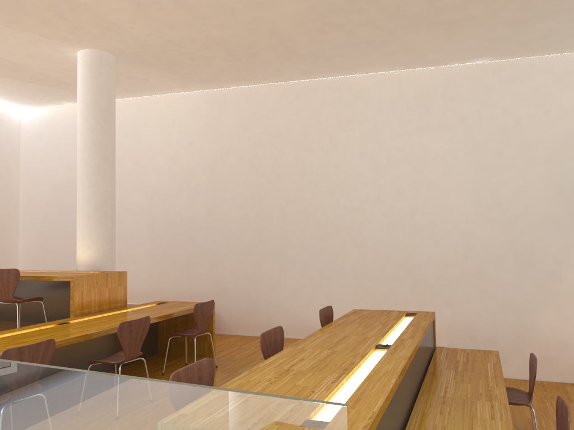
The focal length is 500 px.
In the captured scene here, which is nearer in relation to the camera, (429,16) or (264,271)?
(429,16)

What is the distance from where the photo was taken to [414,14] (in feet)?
15.7

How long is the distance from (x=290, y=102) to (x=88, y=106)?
2548mm

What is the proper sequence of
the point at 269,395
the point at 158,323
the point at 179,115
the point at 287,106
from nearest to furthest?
1. the point at 269,395
2. the point at 158,323
3. the point at 287,106
4. the point at 179,115

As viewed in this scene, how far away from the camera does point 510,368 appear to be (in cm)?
560

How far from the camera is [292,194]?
21.8ft

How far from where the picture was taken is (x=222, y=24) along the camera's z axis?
16.8 feet

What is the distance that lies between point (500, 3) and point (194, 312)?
401 cm

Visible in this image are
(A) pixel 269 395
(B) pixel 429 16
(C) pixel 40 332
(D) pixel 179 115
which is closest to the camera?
(A) pixel 269 395

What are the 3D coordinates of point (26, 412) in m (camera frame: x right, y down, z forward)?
(-1.10, 0.83, 2.10)

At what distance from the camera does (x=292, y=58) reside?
5.93 meters

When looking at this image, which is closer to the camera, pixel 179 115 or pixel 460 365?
pixel 460 365

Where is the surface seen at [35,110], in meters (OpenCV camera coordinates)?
(-4.23, -1.77, 8.35)

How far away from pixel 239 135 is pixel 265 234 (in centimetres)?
144

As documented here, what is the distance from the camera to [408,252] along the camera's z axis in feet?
19.9

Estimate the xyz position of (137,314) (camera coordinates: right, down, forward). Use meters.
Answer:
(-1.42, 0.95, 4.70)

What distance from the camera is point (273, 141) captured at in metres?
6.77

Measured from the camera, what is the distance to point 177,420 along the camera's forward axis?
177cm

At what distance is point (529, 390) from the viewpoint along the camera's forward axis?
12.2 ft

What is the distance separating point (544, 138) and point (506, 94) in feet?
2.15

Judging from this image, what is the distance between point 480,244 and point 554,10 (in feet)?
8.34

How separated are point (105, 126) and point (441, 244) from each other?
13.7 ft

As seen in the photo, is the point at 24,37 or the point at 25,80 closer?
the point at 24,37
